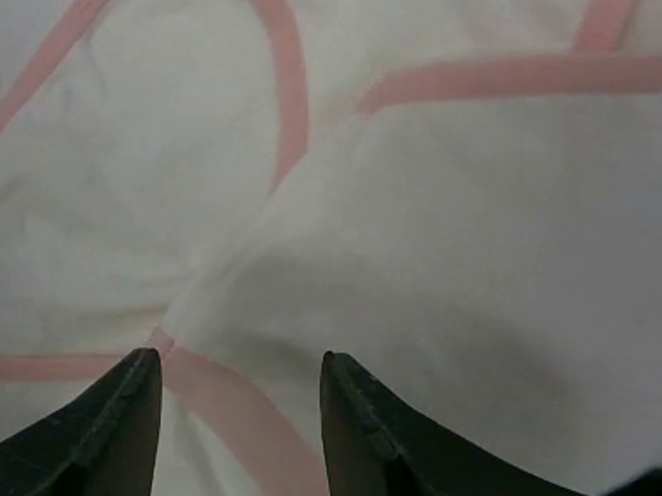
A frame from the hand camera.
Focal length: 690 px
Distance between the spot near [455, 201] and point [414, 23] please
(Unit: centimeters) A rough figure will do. 4 cm
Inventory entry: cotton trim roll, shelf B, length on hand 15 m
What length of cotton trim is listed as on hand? 15 m
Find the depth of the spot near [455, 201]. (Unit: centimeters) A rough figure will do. 17 cm
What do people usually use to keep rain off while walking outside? An umbrella or raincoat
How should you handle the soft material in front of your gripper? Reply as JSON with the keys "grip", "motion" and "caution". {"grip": "pinch a raised fold gently", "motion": "lift slowly", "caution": "avoid snagging or stretching it"}
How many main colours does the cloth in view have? The cloth has two main colours.
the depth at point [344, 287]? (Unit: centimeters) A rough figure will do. 18 cm
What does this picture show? It shows a dim close-up of white fabric with pink bands across it, with your dark gripper fingers at the bottom edge.
